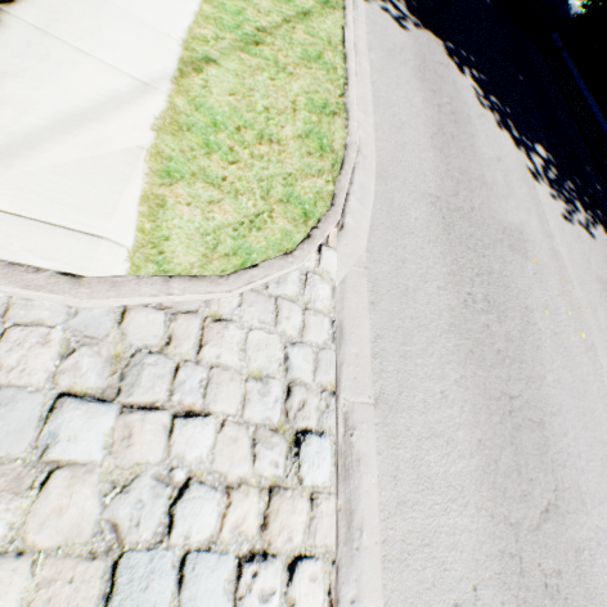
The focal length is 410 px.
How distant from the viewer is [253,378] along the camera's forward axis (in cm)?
290

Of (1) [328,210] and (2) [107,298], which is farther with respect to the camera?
(1) [328,210]

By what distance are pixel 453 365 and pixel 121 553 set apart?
3163 mm

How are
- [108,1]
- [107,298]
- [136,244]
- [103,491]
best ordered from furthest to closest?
[108,1], [136,244], [107,298], [103,491]

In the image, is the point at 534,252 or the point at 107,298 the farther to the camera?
the point at 534,252

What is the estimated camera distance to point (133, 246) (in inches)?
111

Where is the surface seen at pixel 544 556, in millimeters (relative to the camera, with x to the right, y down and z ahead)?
(2149, 2242, 3571)

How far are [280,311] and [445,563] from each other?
2247 millimetres

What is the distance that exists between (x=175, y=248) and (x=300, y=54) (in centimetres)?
356

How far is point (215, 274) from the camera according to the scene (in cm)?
305

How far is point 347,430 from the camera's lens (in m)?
3.12

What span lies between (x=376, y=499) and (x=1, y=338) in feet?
8.33

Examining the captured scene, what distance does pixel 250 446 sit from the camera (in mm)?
2680

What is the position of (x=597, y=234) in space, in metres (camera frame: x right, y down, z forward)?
(6.35, -1.49, 8.43)

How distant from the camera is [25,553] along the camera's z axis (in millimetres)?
1957

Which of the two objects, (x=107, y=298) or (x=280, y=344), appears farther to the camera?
(x=280, y=344)

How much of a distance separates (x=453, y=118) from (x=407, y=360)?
17.4 feet

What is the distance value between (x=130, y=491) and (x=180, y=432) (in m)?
0.39

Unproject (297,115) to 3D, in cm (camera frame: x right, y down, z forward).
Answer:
(-5, -207, 449)

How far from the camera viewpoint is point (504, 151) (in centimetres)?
771

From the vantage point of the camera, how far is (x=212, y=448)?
101 inches

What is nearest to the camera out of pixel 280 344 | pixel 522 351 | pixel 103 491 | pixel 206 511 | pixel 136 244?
pixel 103 491

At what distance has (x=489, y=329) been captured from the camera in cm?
470
